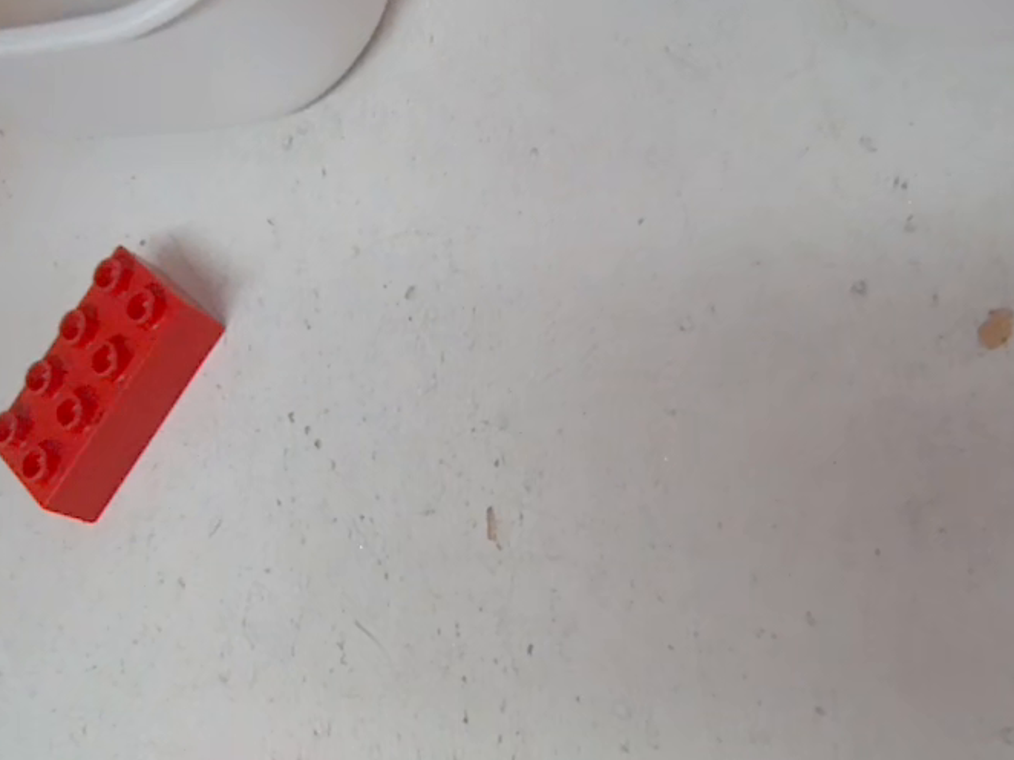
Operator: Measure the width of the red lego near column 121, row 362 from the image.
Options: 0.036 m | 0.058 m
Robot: 0.036 m
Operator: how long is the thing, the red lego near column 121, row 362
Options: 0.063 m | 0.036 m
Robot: 0.063 m
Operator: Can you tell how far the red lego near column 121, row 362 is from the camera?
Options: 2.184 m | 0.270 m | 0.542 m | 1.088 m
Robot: 0.270 m
